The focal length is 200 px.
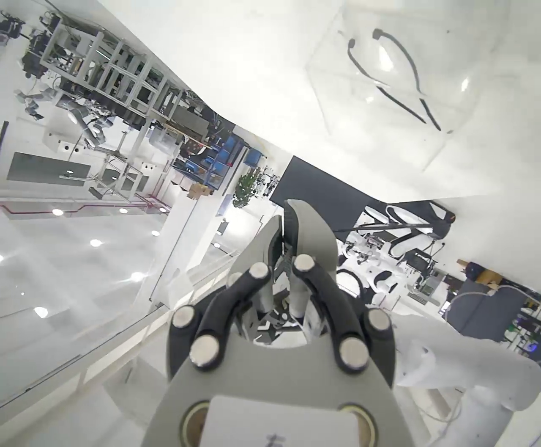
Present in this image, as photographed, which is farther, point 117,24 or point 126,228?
point 126,228

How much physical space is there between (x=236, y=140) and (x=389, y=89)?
496.5 centimetres

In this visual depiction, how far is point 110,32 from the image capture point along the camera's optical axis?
2.36 m

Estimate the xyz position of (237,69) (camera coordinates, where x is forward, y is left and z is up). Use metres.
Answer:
(0.269, 0.063, 0.203)

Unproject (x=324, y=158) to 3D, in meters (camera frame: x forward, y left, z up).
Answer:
(0.477, -0.100, 0.135)

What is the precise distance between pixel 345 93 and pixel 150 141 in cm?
504.4

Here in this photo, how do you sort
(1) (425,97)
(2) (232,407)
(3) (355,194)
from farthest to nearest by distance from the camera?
(3) (355,194) > (1) (425,97) > (2) (232,407)

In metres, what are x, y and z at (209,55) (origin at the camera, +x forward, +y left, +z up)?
(0.270, 0.103, 0.227)

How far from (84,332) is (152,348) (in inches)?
48.55

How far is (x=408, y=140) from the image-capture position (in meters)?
0.22

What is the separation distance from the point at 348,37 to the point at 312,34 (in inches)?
1.17

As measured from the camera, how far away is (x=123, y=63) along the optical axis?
8.970 ft

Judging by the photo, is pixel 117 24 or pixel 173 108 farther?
pixel 173 108

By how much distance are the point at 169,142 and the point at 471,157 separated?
15.928 feet

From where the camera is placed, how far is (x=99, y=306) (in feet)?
11.74

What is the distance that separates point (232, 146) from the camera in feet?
15.45

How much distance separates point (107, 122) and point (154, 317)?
3.63 m

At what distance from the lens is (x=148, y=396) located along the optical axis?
3230mm

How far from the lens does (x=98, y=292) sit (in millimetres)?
3759

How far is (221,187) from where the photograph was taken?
480.2 cm

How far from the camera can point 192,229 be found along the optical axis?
4748 mm

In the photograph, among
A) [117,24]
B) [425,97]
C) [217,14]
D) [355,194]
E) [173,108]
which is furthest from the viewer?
[173,108]

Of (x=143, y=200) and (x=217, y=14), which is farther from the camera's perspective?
(x=143, y=200)
